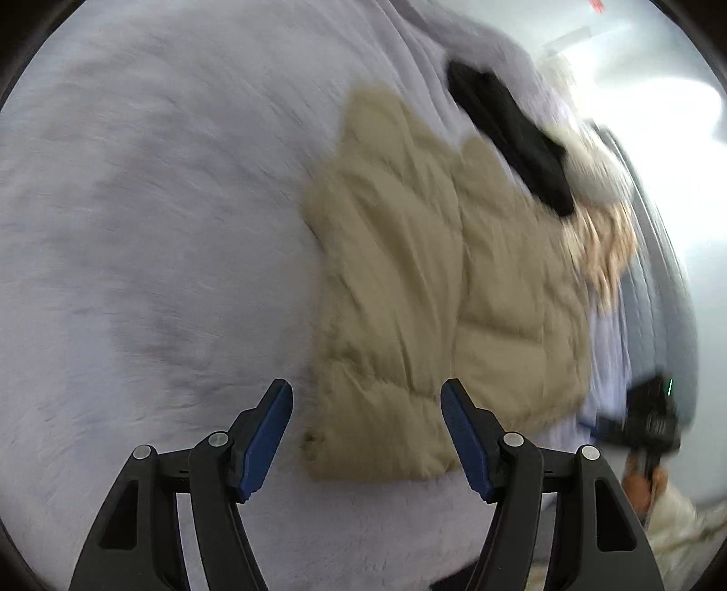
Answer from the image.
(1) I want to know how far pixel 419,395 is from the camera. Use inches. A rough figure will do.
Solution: roughly 8 in
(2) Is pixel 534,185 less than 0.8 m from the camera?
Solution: yes
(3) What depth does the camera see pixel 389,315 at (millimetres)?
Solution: roughly 189 mm
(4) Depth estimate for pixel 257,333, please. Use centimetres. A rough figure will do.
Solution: roughly 16 cm
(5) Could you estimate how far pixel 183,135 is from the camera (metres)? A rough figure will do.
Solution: roughly 0.14 m
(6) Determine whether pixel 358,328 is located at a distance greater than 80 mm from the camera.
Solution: yes
